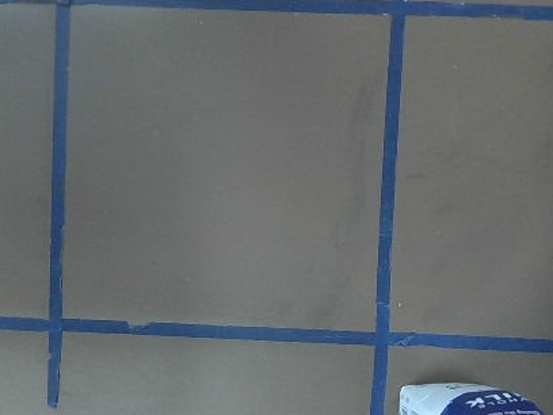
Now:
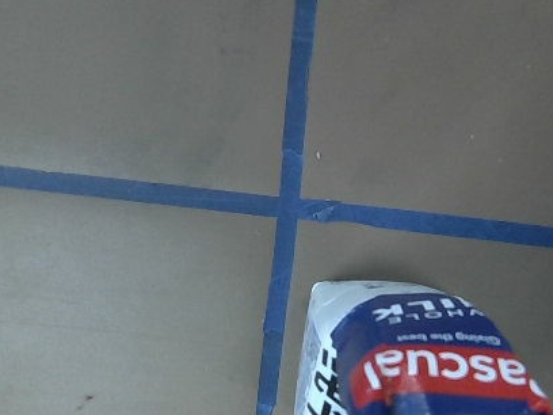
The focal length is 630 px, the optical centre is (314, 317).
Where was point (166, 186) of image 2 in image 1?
[301, 330]
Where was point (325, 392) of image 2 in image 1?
out of view
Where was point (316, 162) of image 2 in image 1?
[398, 308]
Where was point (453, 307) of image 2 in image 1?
[510, 397]
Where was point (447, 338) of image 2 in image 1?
[513, 413]
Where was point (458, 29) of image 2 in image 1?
[481, 223]
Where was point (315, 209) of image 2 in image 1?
[399, 338]
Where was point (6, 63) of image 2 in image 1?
[198, 260]
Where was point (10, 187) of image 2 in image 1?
[199, 337]
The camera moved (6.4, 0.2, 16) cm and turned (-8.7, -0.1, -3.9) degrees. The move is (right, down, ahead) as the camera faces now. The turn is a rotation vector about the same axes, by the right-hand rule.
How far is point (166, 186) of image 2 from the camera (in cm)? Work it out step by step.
In image 1: (301, 330)
Lens distortion: small
Corrected for the turn = (301, 330) rotated by (8.7, 0.1, 3.9) degrees = (304, 233)
Parallax in x = 304 - 166 = 138 px
Pixels from centre = 304 - 314 = -10 px
Depth = (focal length * move right - pixels from centre * move ahead) / parallax = (630 * 6.4 - (-10) * 16) / 138 = (4032 - (-160)) / 138 = 4192 / 138 = 30.4 cm
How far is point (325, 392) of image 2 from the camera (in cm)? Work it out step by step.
In image 1: out of view, so can't triangulate
Depth by eye ~ 20.5 cm
